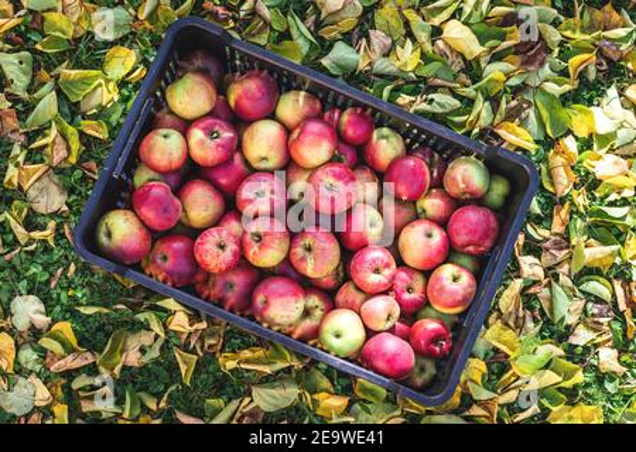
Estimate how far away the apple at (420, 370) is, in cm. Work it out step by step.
Endpoints: (429, 358), (416, 389)
Actual size ~ 10.2 cm
Size in pixels = sqrt((429 - 416)**2 + (389 - 358)**2) = 34 px
Focal length ~ 740 px
Depth = focal length * actual size / size in pixels = 740 * 10.2 / 34 = 222.0 cm
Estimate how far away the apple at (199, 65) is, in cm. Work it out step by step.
Endpoints: (181, 58), (224, 75)
Actual size ~ 14.5 cm
Size in pixels = sqrt((224 - 181)**2 + (75 - 58)**2) = 46 px
Depth = focal length * actual size / size in pixels = 740 * 14.5 / 46 = 233.3 cm
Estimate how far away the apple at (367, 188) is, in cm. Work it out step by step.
Endpoints: (364, 165), (370, 204)
Actual size ~ 12.4 cm
Size in pixels = sqrt((370 - 364)**2 + (204 - 165)**2) = 39 px
Depth = focal length * actual size / size in pixels = 740 * 12.4 / 39 = 235.3 cm
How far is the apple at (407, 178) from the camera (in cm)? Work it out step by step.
Endpoints: (384, 178), (431, 178)
Actual size ~ 14.4 cm
Size in pixels = 431 - 384 = 47 px
Depth = focal length * actual size / size in pixels = 740 * 14.4 / 47 = 226.7 cm
